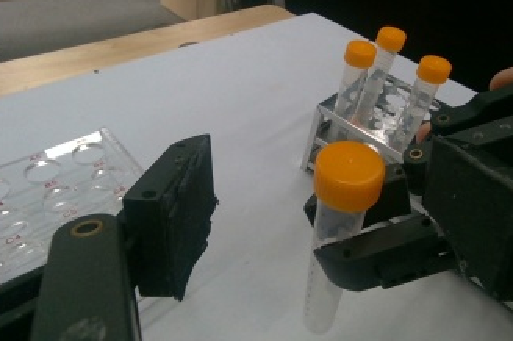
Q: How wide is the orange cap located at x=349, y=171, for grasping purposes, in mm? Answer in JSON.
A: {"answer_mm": 21}
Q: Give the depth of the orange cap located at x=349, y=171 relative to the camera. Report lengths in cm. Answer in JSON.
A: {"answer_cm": 10.2}
